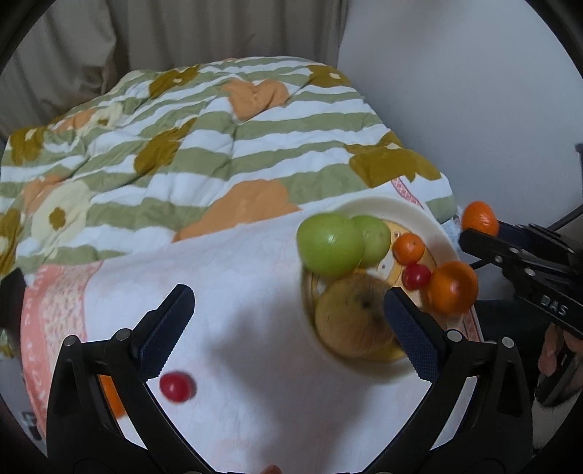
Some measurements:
width of the large green fruit at pixel [331, 244]?
[1] 1.3 centimeters
[2] 2.0 centimeters
[3] 5.1 centimeters
[4] 3.2 centimeters
3

